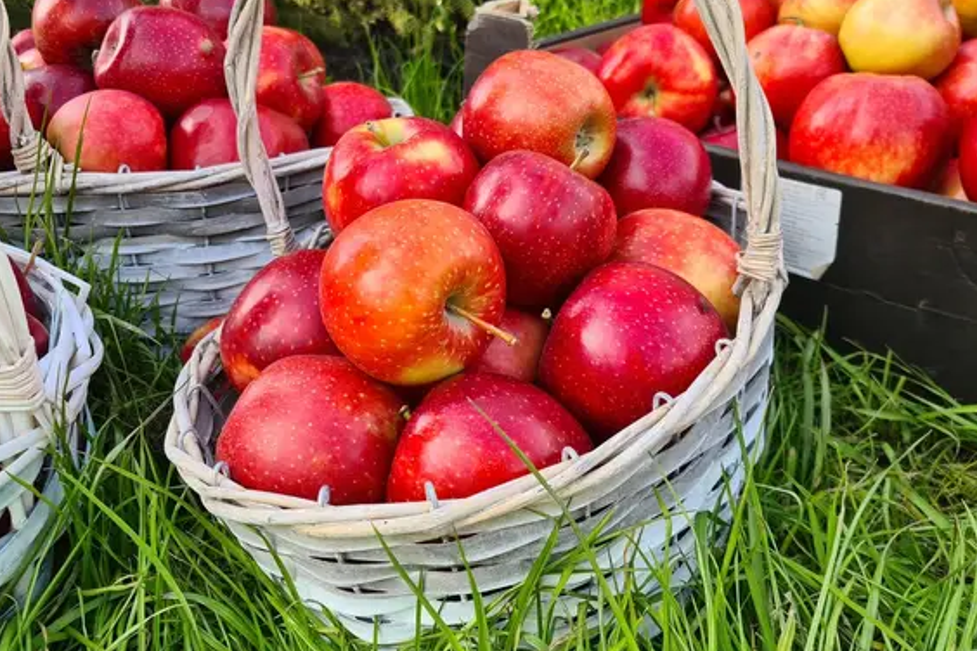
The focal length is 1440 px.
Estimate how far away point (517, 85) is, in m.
0.704
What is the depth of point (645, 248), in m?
0.678
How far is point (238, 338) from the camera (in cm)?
64.5
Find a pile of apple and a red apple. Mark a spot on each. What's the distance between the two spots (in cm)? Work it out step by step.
Pile of apple: at (480, 295), depth ≈ 59.5 cm
Red apple: at (477, 438), depth ≈ 56.5 cm
Gap in the image plane ≈ 5.6 cm
Depth gap = 59.5 − 56.5 = 3.0 cm
Total distance = √(gap in the image plane² + depth gap²) = √(5.6² + 3.0²) = 6.4 cm
